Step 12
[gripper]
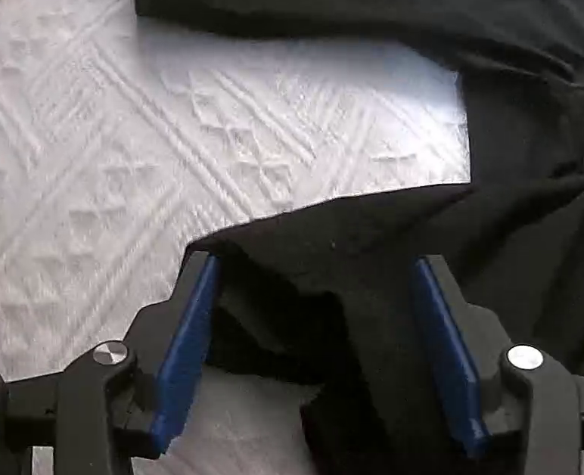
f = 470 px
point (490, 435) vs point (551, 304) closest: point (490, 435)
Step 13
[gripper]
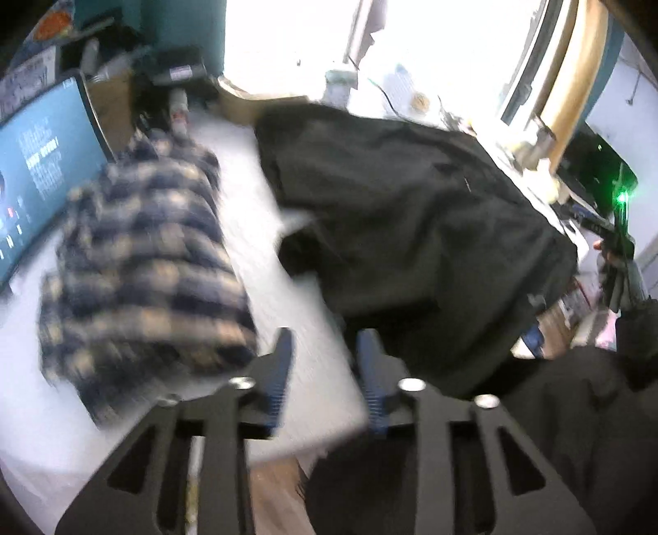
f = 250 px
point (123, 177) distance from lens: 184 millimeters
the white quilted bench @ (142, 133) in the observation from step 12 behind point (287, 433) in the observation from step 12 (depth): 24 millimeters
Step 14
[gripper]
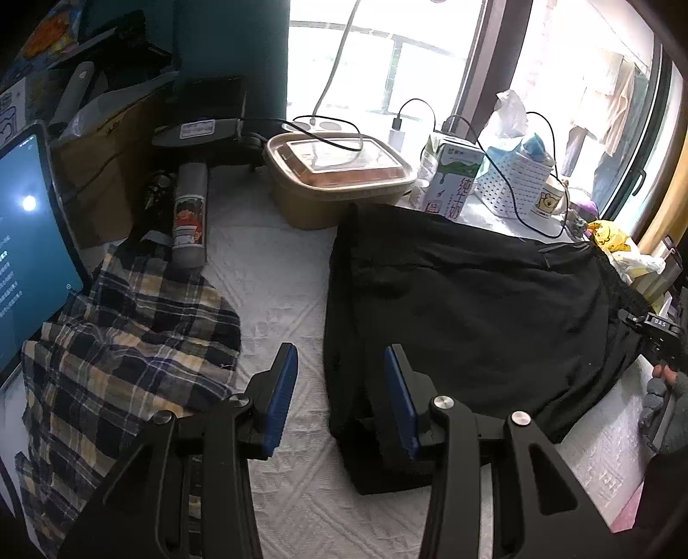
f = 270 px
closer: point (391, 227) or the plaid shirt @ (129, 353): the plaid shirt @ (129, 353)
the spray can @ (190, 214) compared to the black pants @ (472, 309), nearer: the spray can
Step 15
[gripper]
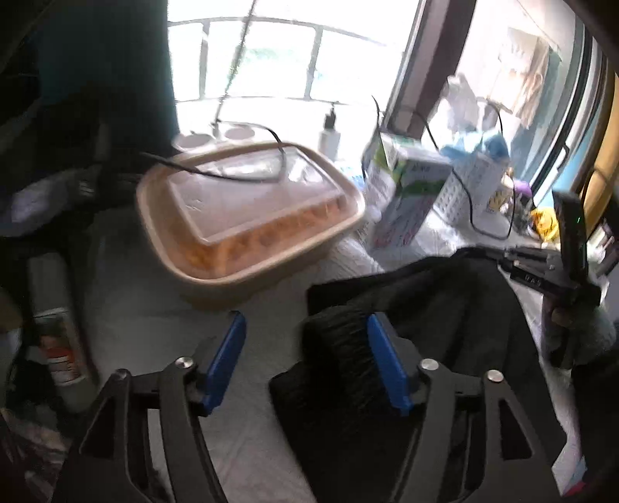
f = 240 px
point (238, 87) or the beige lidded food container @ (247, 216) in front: the beige lidded food container @ (247, 216)
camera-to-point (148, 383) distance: 64 millimeters
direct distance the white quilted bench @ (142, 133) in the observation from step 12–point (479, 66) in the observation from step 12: 146 millimeters
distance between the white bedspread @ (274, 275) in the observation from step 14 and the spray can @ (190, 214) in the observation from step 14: 91 millimeters
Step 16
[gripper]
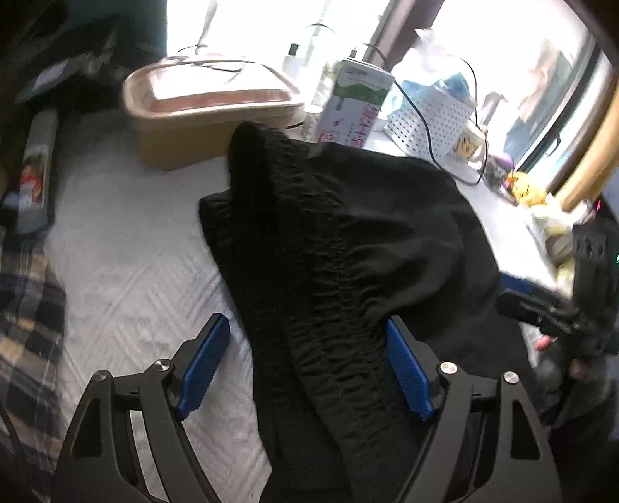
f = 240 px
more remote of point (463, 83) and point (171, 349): point (463, 83)
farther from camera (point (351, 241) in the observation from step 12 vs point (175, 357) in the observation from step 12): point (351, 241) in the observation from step 12
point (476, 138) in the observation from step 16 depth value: 295 millimeters
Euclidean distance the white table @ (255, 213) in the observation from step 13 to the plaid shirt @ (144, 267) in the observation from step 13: 138 millimeters
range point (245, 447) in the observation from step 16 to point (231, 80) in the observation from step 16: 261 millimeters
